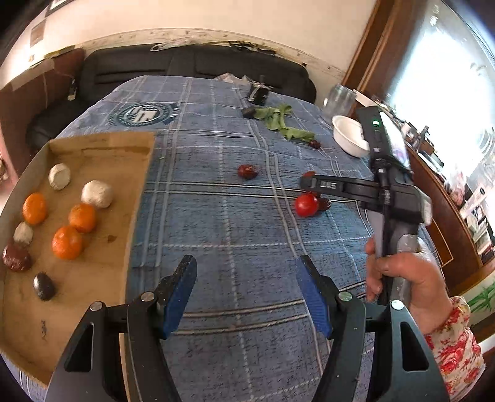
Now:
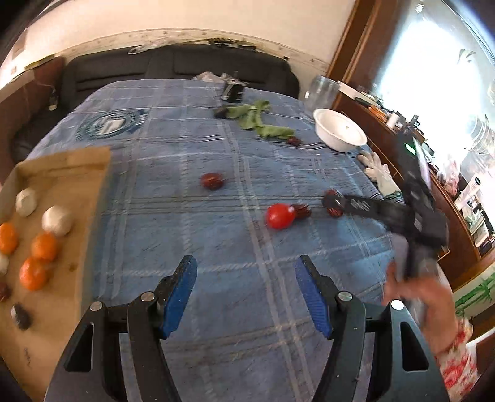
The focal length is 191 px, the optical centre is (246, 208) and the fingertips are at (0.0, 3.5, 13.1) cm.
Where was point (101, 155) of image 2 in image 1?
[145, 139]
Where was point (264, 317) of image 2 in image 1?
[293, 290]
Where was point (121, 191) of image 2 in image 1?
[161, 174]
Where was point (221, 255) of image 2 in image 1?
[256, 235]
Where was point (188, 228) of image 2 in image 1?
[226, 210]
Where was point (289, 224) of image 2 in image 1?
[314, 212]
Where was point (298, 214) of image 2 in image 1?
[321, 205]
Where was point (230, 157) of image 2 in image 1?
[261, 152]
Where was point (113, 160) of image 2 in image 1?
[155, 146]
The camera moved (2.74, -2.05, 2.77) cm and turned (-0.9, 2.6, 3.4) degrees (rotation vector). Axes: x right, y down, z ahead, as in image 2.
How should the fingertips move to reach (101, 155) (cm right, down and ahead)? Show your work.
Match in image 1: (145, 139)
Lens distortion: too large to triangulate
Estimated depth: about 17.9 cm
Right of the camera: about -18.0 cm
Down from the camera: about -6.5 cm
From the fingertips = (right, down, depth) - fingertips = (-18.0, -6.5, 17.9) - (0.0, 3.5, 13.1) = (-18.0, -10.0, 4.8) cm
Between the fingers? no
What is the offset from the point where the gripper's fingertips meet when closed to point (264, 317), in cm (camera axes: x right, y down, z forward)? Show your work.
Match in image 1: (293, 290)
Lens distortion: too large to triangulate
Estimated depth: about 14.9 cm
Right of the camera: about 1.6 cm
Down from the camera: about 9.7 cm
From the fingertips = (right, down, depth) - fingertips = (1.6, 9.7, 14.9) - (0.0, 3.5, 13.1) = (1.6, 6.2, 1.8) cm
Between the fingers? no
